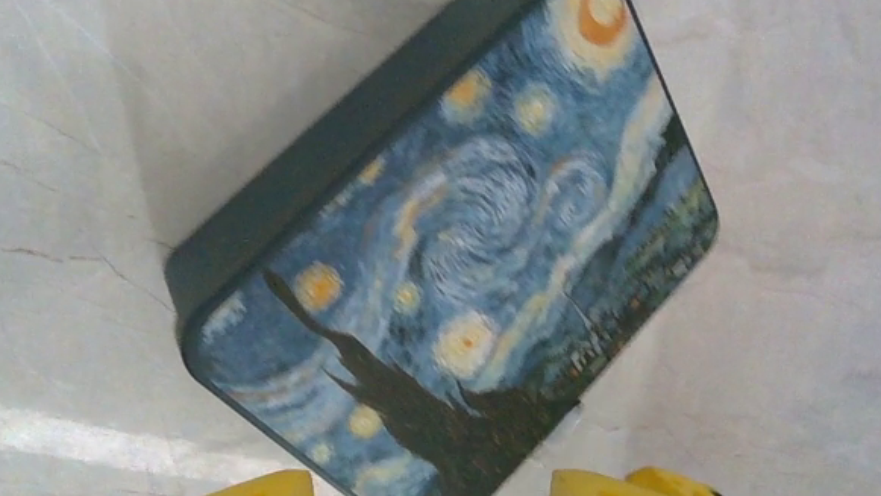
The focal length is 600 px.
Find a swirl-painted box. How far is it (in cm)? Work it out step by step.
Pixel: (414, 290)
Endpoints: (270, 436), (651, 55)
Size in the image = sqrt((651 - 270)^2 + (436 - 55)^2) = 539 px
Actual size: about 17.1 cm
Distance from the camera = focal length * actual size / size in the image = 600 * 17.1 / 539 = 19.0 cm
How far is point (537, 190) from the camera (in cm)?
19.1
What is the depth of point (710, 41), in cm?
31.3
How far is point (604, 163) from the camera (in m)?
0.201
